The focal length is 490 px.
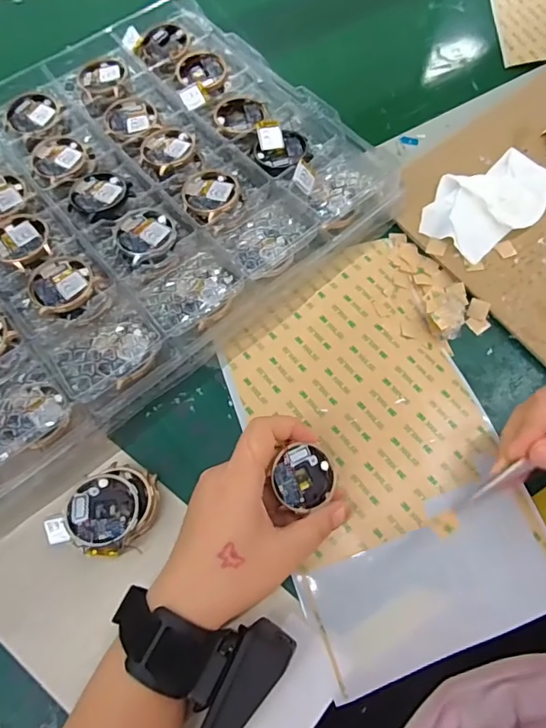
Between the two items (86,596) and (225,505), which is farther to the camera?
(86,596)

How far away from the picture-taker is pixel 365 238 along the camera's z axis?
1.357 feet

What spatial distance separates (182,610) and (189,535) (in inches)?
1.55

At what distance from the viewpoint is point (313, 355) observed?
0.38 meters

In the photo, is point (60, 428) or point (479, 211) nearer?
point (60, 428)

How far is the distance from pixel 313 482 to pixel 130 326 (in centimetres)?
16.6

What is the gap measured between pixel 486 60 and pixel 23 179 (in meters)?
0.48

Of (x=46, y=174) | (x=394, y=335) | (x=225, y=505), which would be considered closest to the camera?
(x=225, y=505)

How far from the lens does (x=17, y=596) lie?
0.33m

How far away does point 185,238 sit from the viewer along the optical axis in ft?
1.24

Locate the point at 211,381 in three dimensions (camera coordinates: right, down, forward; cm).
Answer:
(-4.5, 1.3, 37.5)

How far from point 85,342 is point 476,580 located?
30.5cm

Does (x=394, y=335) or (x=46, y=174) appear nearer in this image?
(x=394, y=335)

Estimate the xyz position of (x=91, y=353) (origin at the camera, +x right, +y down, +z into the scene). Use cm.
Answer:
(-12.1, -0.7, 33.9)

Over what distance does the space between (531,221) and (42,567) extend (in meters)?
0.46

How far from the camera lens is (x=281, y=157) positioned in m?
0.40

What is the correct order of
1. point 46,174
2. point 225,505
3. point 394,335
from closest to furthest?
point 225,505 → point 394,335 → point 46,174

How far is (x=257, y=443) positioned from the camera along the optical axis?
0.965 ft

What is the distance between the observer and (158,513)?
0.34 m

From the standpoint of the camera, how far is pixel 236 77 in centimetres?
44.3

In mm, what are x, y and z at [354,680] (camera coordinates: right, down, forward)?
(51, 194, 295)

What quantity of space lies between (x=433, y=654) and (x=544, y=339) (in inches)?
9.35

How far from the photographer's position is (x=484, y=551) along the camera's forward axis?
12.29 inches
